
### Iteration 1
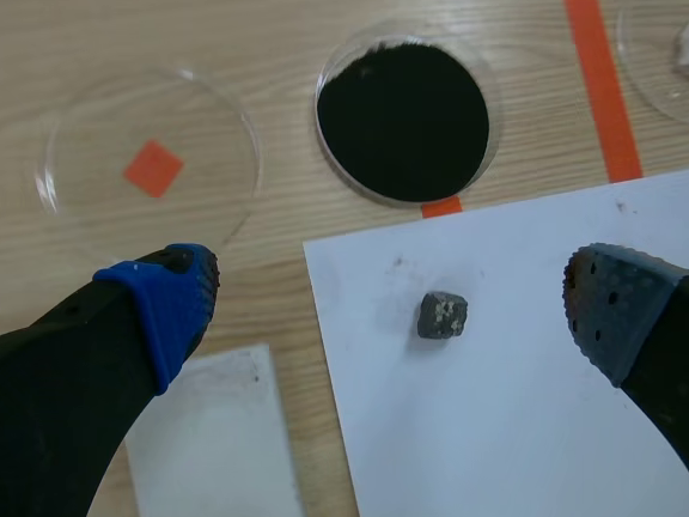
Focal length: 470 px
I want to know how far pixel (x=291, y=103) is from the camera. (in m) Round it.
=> 0.22 metres
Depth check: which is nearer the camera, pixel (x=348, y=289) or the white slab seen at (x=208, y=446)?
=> the white slab seen at (x=208, y=446)

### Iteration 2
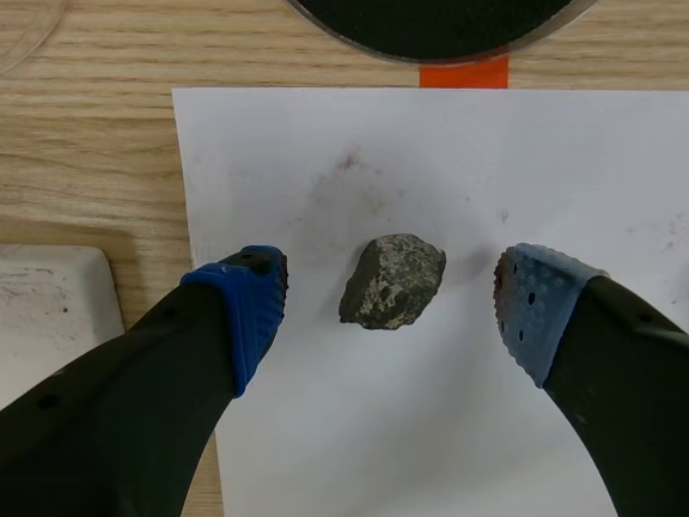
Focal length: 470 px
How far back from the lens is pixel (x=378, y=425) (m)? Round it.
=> 0.15 metres
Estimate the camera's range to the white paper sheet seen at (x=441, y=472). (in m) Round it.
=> 0.15 metres
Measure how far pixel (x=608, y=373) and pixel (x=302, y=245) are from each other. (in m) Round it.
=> 0.08 metres
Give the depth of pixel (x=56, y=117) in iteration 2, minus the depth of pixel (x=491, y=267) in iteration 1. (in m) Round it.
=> -0.11 metres
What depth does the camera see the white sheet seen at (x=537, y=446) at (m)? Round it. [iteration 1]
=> 0.21 metres
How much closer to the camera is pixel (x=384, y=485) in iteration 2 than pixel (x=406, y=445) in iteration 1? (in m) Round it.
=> 0.05 metres
